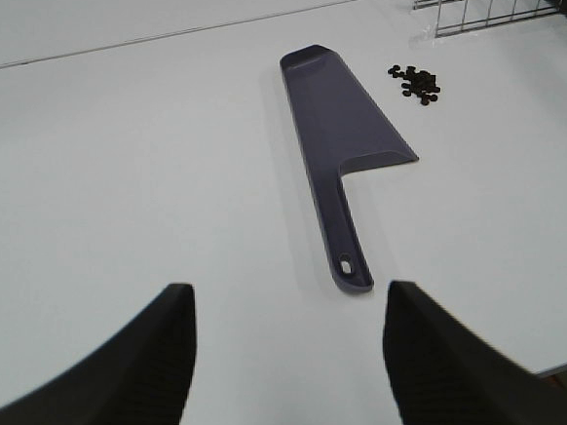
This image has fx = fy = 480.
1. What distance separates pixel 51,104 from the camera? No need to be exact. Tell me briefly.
Maybe 24 inches.
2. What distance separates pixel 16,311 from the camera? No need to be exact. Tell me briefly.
Maybe 17 inches.
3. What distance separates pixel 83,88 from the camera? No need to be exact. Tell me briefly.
Maybe 24 inches.
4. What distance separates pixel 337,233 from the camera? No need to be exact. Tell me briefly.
Maybe 18 inches.
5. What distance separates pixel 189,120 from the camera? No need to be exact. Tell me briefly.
Maybe 22 inches.
